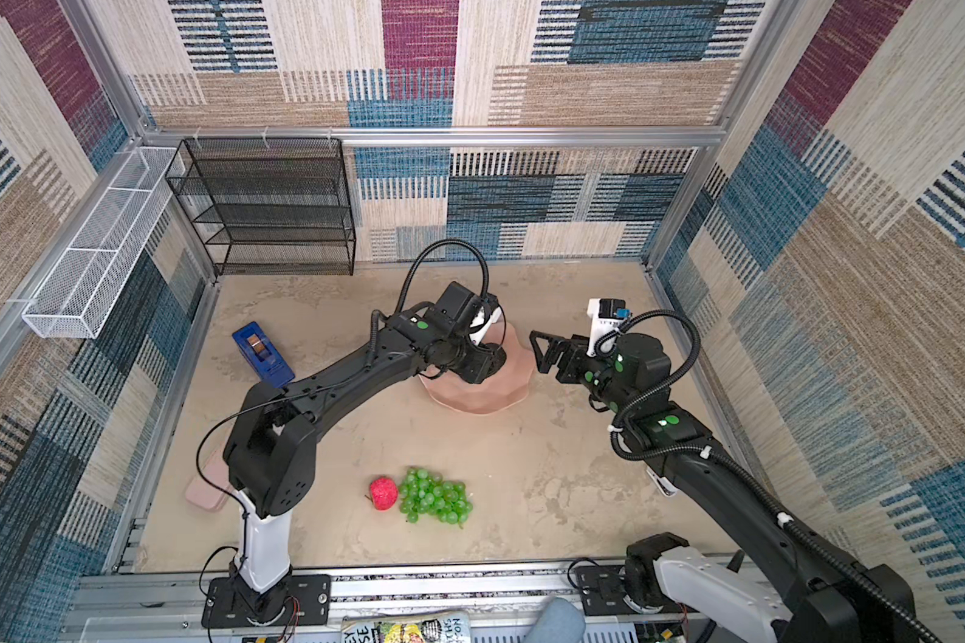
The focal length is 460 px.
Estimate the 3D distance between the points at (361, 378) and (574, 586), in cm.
52.0
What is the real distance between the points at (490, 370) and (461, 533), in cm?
29.2
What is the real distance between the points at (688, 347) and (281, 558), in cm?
101.0
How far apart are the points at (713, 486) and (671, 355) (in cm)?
59.9
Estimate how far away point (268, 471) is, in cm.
48.7
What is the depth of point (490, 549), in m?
0.799
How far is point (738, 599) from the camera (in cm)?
52.1
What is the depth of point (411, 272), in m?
0.746
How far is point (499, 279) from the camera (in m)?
1.201
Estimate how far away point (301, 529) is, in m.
0.824
